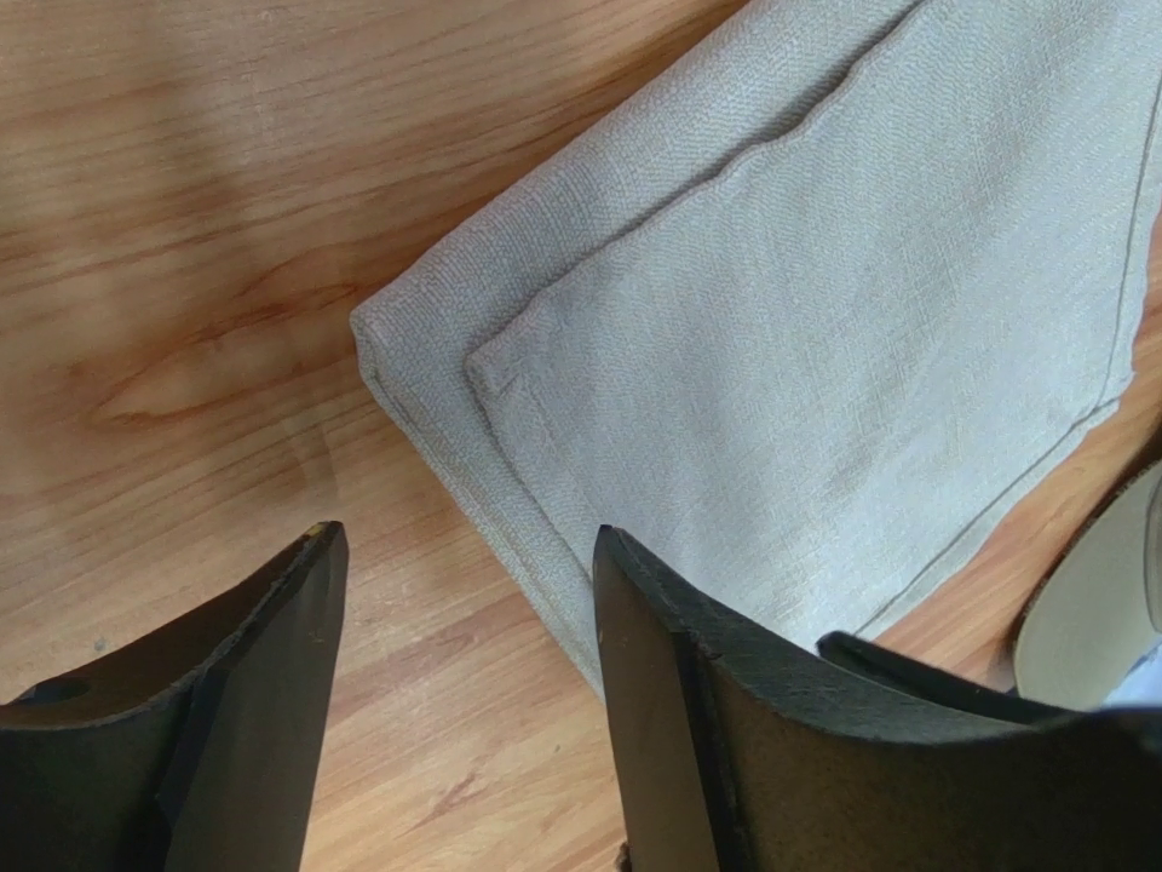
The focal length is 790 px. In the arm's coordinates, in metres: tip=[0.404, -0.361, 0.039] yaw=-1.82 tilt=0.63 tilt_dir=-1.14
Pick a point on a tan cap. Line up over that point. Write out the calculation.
Tan cap: pixel (1143, 583)
Spot straight below the gripper: (415, 485)
Offset right in the image ≈ 0.388 m
Offset up in the image ≈ -0.157 m
Image right, in the arm's axes = (cos(yaw), sin(yaw)) = (cos(-1.82), sin(-1.82)) = (-0.247, -0.969)
Image up, in the arm's axes = (-sin(yaw), cos(yaw)) = (0.969, -0.247)
Move = offset right × image right + offset up × image up = 0.388 × (-0.247, -0.969) + (-0.157) × (0.969, -0.247) = (-0.248, -0.337) m
Target = tip + move = (0.404, -0.361) + (-0.248, -0.337) = (0.156, -0.698) m
Distance to move = √((-0.248)² + (-0.337)²) = 0.418 m
Lined up already (within 0.02 m)? 0.418 ≥ 0.02, so no
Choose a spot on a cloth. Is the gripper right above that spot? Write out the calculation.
Cloth: pixel (782, 316)
Spot straight below the gripper: (415, 485)
Offset right in the image ≈ 0.097 m
Offset up in the image ≈ 0.024 m
Image right, in the arm's axes = (cos(yaw), sin(yaw)) = (cos(-1.82), sin(-1.82)) = (-0.247, -0.969)
Image up, in the arm's axes = (-sin(yaw), cos(yaw)) = (0.969, -0.247)
Move = offset right × image right + offset up × image up = 0.097 × (-0.247, -0.969) + 0.024 × (0.969, -0.247) = (-0.001, -0.100) m
Target = tip + move = (0.404, -0.361) + (-0.001, -0.100) = (0.403, -0.461) m
Distance to move = √((-0.001)² + (-0.100)²) = 0.100 m
Lined up (within 0.02 m)? 0.100 ≥ 0.02, so no
